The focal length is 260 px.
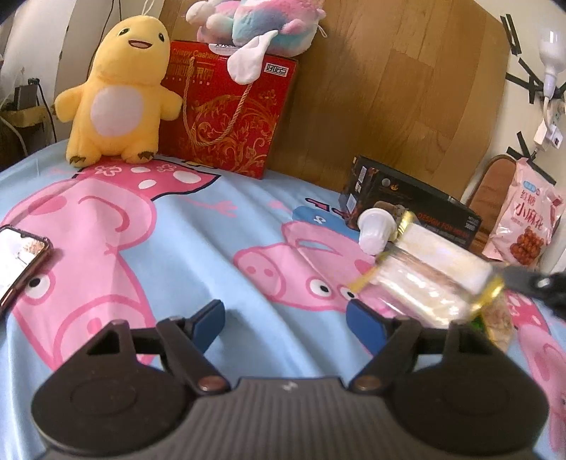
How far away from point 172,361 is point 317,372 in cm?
8.8

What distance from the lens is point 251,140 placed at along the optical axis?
0.382m

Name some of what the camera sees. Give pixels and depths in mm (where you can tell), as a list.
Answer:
- phone (19, 258)
- red bag (230, 113): 358 mm
- yellow toy (122, 95): 248 mm
- blue pig bedsheet (212, 226): 241 mm

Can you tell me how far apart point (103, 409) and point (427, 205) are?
1.204ft

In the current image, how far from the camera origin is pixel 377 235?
11.02 inches

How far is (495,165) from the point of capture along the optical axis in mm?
439

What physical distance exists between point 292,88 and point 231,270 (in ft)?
1.301

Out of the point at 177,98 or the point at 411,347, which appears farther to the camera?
the point at 177,98

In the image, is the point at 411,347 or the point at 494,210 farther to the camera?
the point at 494,210

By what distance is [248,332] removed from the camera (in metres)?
0.152

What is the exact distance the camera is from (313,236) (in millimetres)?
284

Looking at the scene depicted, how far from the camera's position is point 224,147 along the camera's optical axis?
386 mm

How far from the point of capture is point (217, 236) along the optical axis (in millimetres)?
230

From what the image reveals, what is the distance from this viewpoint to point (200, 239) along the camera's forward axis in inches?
8.03

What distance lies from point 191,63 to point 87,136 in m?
0.186

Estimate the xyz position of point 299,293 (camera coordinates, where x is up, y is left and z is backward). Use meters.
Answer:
(-0.039, -0.008, -0.199)

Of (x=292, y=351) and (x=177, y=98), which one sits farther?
(x=177, y=98)

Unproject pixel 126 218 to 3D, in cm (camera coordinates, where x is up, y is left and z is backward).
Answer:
(2.2, 14.9, -20.8)
